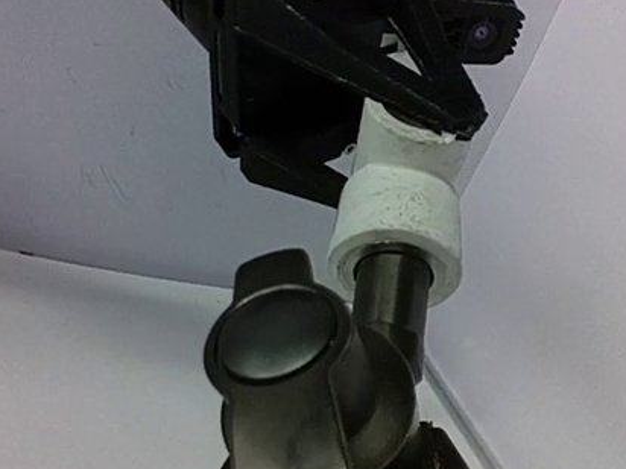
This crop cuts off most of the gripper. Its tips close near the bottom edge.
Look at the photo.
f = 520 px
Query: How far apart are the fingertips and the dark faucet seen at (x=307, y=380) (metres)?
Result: 0.04 meters
